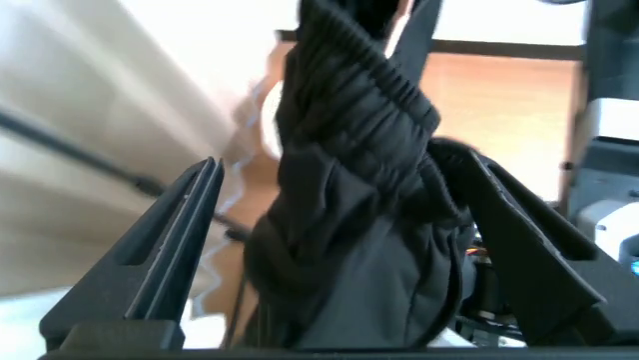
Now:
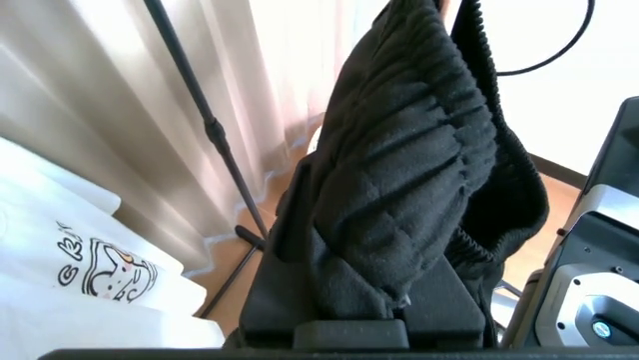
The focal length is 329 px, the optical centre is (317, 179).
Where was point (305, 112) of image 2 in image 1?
[246, 89]
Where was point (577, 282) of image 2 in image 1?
[603, 228]
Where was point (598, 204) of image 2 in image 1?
[600, 122]
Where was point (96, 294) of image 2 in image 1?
out of view
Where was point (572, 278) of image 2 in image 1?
[596, 225]
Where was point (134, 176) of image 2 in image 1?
[91, 247]
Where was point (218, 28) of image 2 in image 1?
[99, 49]
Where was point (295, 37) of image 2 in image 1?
[196, 15]
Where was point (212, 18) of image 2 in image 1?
[85, 42]
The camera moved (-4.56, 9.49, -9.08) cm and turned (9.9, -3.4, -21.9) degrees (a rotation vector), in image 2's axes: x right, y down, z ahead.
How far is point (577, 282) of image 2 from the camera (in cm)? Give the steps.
Same point in image 1: (603, 228)
Lens distortion: small
With the camera's turn undone = (603, 228) rotated by (-9.9, 3.4, 21.9) degrees = (606, 415)
Shift in y = 415 - 282 = 133 px
Pixels from centre = 415 - 179 = 236 px
Depth = (focal length * move down - pixels from centre * move ahead) / shift = (329 * 9.49 - 236 * (-9.08)) / 133 = (3122.21 - (-2142.88)) / 133 = 5265.09 / 133 = 39.6 cm
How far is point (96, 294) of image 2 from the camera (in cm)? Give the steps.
Same point in image 1: out of view, so can't triangulate
Estimated depth ~ 53.5 cm
